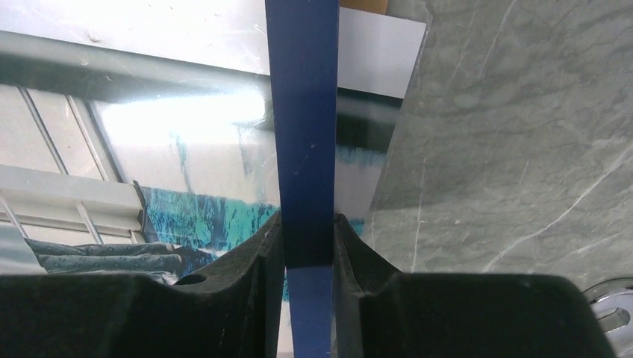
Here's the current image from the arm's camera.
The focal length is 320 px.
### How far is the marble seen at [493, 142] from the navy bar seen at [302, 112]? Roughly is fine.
about 87 millimeters

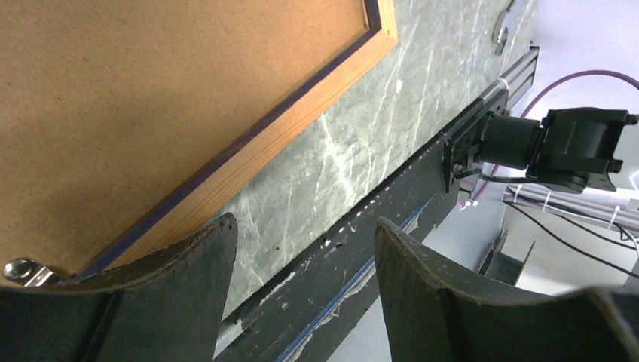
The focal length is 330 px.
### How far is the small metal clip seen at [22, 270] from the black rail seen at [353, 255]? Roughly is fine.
about 213 millimeters

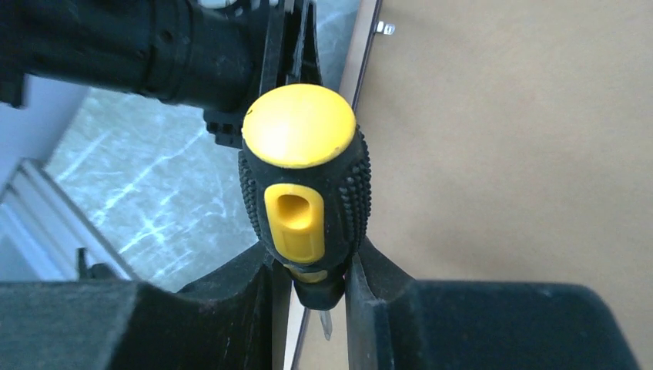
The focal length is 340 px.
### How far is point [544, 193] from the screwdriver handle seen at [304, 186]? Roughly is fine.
about 237 millimeters

